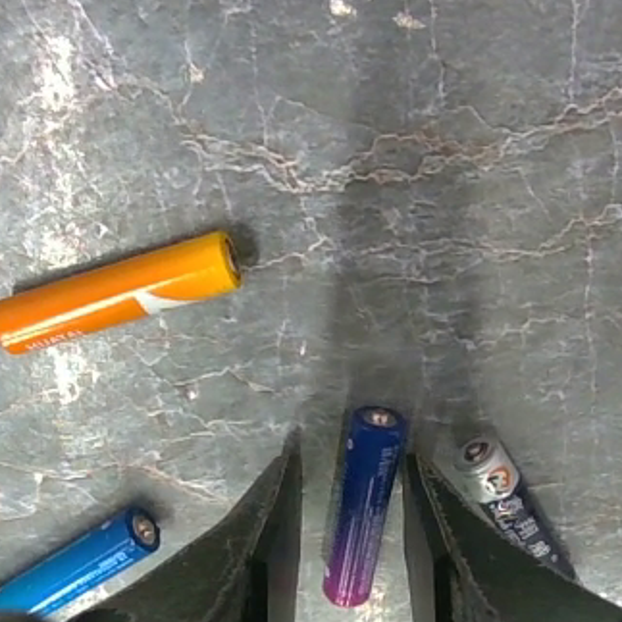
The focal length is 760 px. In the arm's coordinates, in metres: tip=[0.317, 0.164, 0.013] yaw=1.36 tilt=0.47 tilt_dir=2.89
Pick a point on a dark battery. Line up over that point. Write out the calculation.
Dark battery: pixel (374, 440)
Spot straight below the gripper: (349, 470)
Offset right in the image ≈ 0.005 m
Offset up in the image ≈ 0.008 m
Image right, in the arm's axes = (cos(yaw), sin(yaw)) = (cos(1.36), sin(1.36)) = (0.209, 0.978)
Image up, in the arm's axes = (-sin(yaw), cos(yaw)) = (-0.978, 0.209)
Move = offset right × image right + offset up × image up = 0.005 × (0.209, 0.978) + 0.008 × (-0.978, 0.209) = (-0.007, 0.007) m
Goal = tip + move = (0.317, 0.164) + (-0.007, 0.007) = (0.310, 0.171) m
Distance to move = √((-0.007)² + 0.007²) = 0.010 m
Lined up already (within 0.02 m)? 0.010 < 0.02, so yes
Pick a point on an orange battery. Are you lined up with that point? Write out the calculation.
Orange battery: pixel (174, 276)
Spot straight below the gripper: (349, 470)
Offset right in the image ≈ -0.029 m
Offset up in the image ≈ 0.043 m
Image right, in the arm's axes = (cos(yaw), sin(yaw)) = (cos(1.36), sin(1.36)) = (0.209, 0.978)
Image up, in the arm's axes = (-sin(yaw), cos(yaw)) = (-0.978, 0.209)
Move = offset right × image right + offset up × image up = -0.029 × (0.209, 0.978) + 0.043 × (-0.978, 0.209) = (-0.048, -0.019) m
Goal = tip + move = (0.317, 0.164) + (-0.048, -0.019) = (0.269, 0.145) m
Distance to move = √((-0.048)² + (-0.019)²) = 0.052 m
Lined up (within 0.02 m)? 0.052 ≥ 0.02, so no
